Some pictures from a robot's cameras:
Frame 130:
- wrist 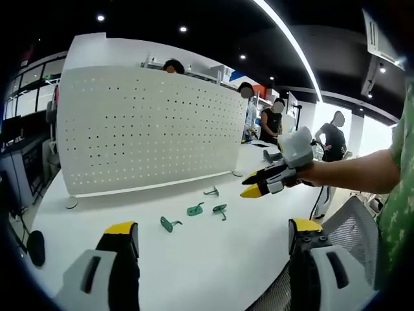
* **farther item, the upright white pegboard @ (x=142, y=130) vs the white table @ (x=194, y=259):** The upright white pegboard
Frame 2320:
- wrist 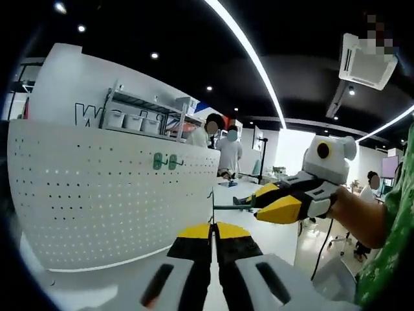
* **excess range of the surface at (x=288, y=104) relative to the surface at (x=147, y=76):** 1223 millimeters
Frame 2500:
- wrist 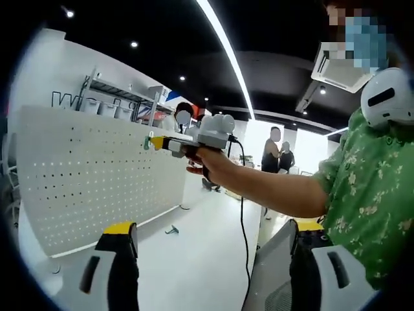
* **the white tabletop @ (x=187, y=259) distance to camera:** 330 millimeters
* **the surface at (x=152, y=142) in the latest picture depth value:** 307 millimeters
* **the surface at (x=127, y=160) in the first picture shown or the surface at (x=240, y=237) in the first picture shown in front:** The surface at (x=240, y=237) in the first picture shown
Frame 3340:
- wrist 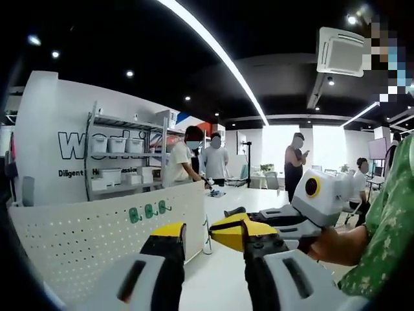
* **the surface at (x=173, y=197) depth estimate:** 431 millimeters
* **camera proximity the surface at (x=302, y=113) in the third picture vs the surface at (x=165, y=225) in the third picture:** The surface at (x=165, y=225) in the third picture
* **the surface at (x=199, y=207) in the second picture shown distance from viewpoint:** 523 millimeters
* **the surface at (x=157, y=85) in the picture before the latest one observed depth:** 3219 millimeters
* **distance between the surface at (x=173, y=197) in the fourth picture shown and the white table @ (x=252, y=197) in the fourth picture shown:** 1293 millimeters
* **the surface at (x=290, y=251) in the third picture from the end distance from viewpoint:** 423 millimeters
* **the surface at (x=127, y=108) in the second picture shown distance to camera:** 2189 millimeters
